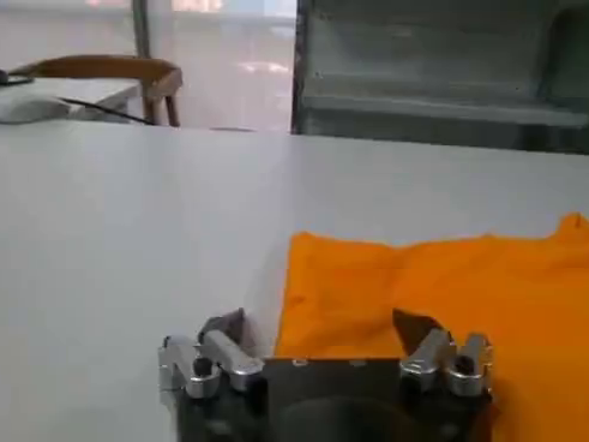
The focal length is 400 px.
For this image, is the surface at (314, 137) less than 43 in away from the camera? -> yes
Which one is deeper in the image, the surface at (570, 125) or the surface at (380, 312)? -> the surface at (570, 125)
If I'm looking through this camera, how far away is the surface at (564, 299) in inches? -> 9.8 in
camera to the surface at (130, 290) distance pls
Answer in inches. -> 9.7 in
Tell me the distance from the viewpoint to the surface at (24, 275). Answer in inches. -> 9.9 in
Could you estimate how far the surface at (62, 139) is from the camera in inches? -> 19.9 in
